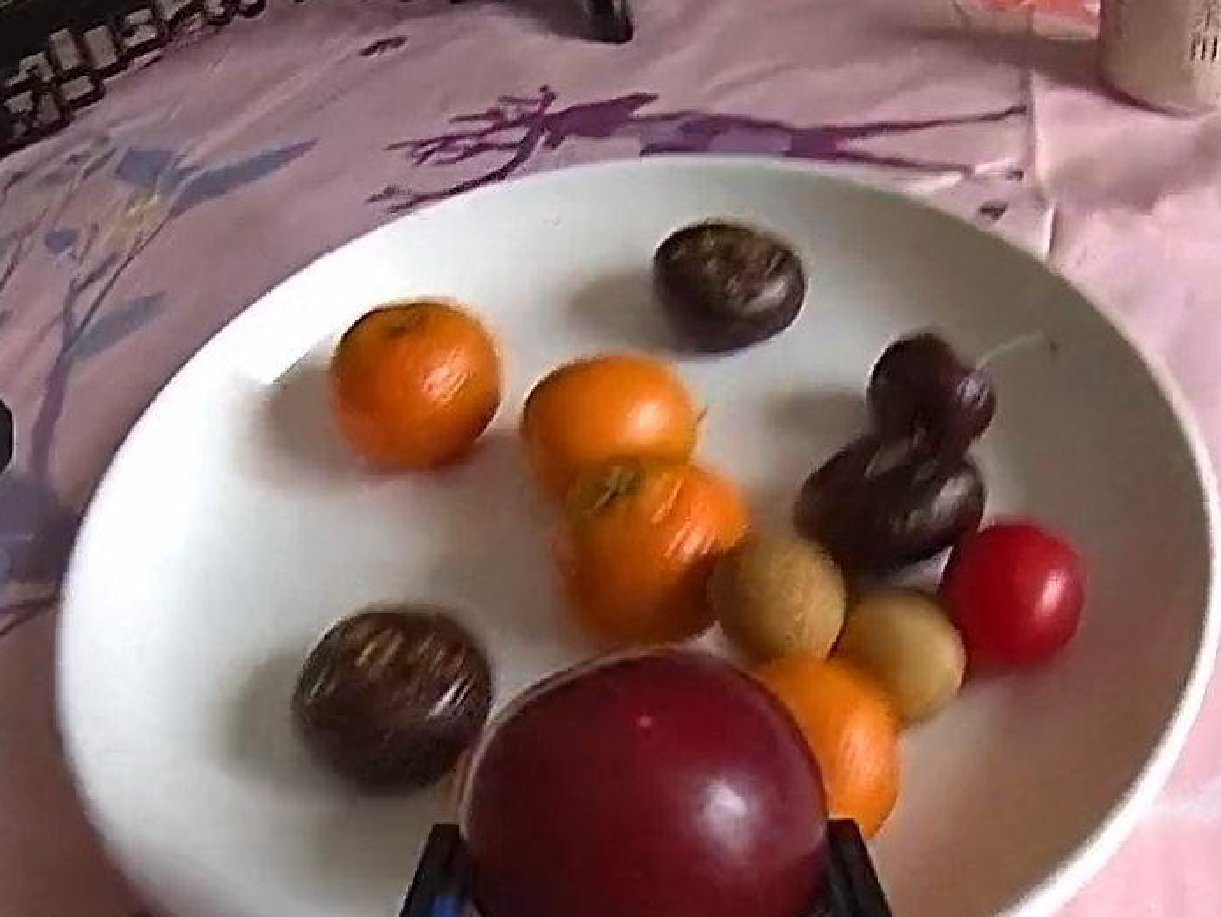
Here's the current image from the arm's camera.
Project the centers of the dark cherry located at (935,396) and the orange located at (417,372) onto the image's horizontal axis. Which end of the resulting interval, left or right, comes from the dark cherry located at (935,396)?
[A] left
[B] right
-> B
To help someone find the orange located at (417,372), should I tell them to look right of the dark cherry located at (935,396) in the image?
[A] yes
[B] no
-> B
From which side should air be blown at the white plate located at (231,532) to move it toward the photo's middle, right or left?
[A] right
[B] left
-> B
